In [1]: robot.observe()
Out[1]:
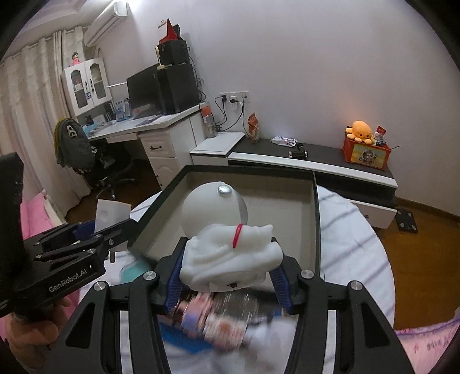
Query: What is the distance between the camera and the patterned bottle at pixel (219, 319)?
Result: Approximately 153 mm.
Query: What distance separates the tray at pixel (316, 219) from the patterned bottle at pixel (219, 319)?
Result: Approximately 193 mm.
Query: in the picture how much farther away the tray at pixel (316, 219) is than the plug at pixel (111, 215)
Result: Approximately 79 mm.
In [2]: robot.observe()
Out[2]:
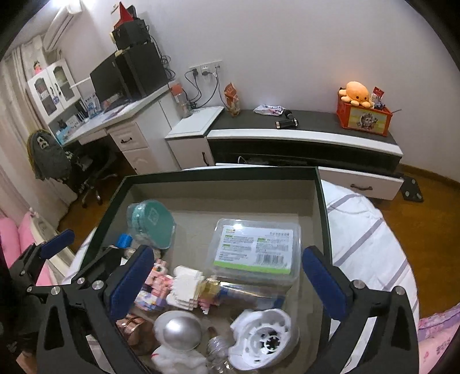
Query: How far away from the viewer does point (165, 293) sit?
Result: Approximately 161 mm.
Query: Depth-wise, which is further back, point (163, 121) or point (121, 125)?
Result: Point (163, 121).
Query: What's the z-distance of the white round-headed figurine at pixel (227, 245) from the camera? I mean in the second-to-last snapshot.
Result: Approximately 83 mm.
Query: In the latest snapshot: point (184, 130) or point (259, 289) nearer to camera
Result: Point (259, 289).
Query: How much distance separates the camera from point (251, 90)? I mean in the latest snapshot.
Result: Approximately 1032 mm.
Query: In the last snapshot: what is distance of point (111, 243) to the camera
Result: Approximately 219 mm.
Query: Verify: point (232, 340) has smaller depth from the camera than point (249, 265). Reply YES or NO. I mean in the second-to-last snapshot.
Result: NO.
